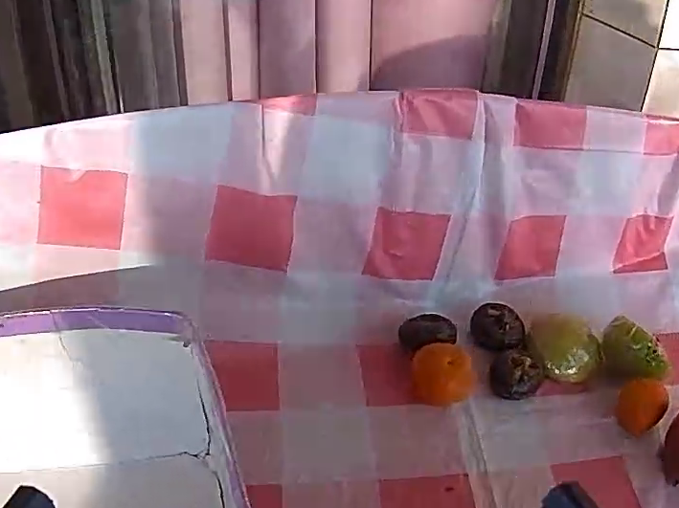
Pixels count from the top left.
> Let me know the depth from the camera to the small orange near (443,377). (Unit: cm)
I'd estimate 36.3 cm.
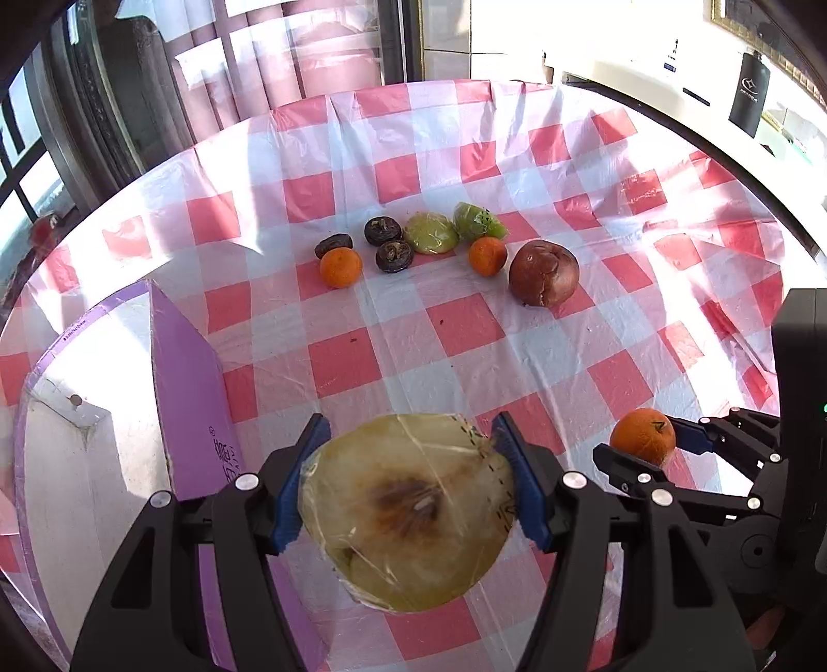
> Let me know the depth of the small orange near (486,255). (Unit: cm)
I'd estimate 28.7 cm.
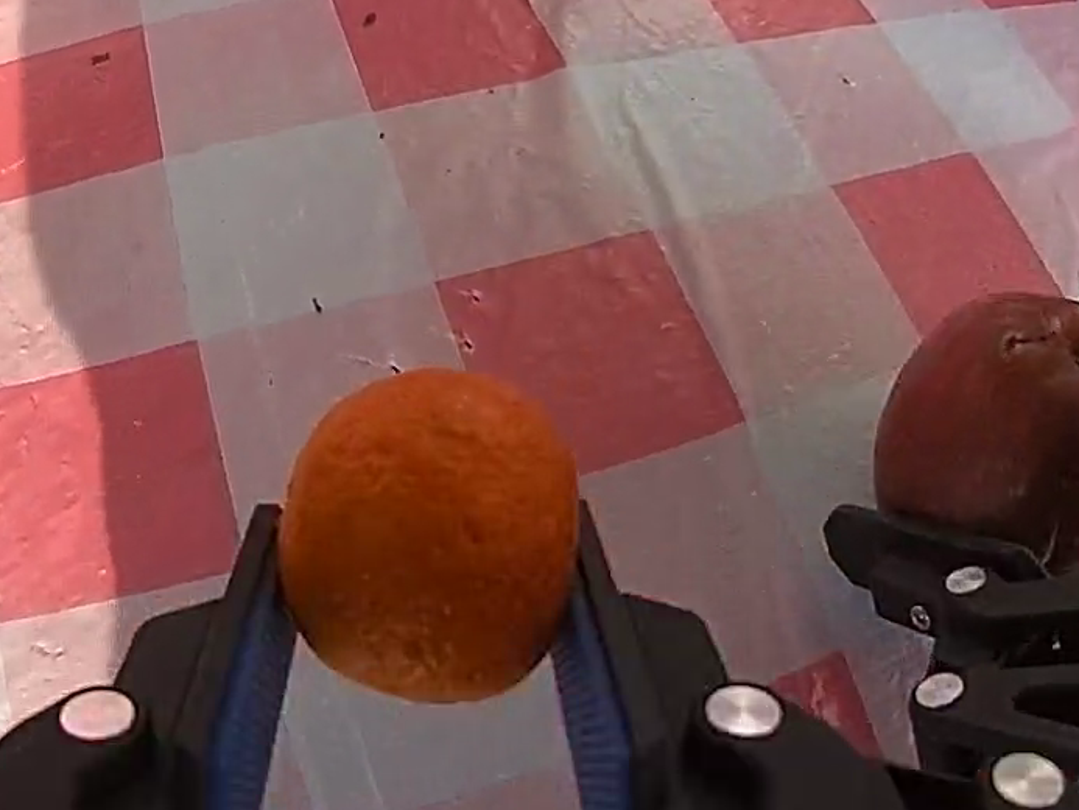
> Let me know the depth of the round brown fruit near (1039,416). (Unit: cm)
I'd estimate 14.0 cm.
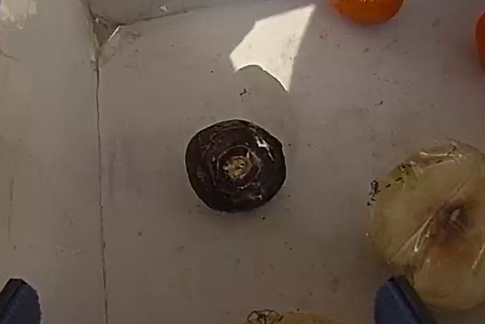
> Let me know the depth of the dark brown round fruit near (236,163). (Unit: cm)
I'd estimate 20.0 cm.
